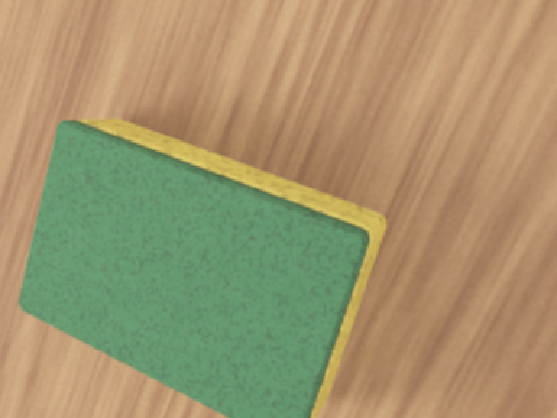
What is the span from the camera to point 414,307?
17.0 cm

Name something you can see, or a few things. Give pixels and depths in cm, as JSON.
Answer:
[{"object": "sponge", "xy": [198, 271], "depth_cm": 15.7}]

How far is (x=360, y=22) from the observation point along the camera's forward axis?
0.16 m

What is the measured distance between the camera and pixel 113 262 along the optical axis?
0.17 m

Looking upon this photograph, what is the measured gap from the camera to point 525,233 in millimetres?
158

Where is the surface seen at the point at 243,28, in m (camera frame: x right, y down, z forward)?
(-0.010, -0.050, 0.174)

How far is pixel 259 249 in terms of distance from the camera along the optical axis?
151mm

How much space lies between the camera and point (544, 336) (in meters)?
0.16

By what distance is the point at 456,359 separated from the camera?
0.552 ft

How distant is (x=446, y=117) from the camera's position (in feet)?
0.53

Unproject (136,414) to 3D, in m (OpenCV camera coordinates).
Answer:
(-0.045, 0.065, 0.204)
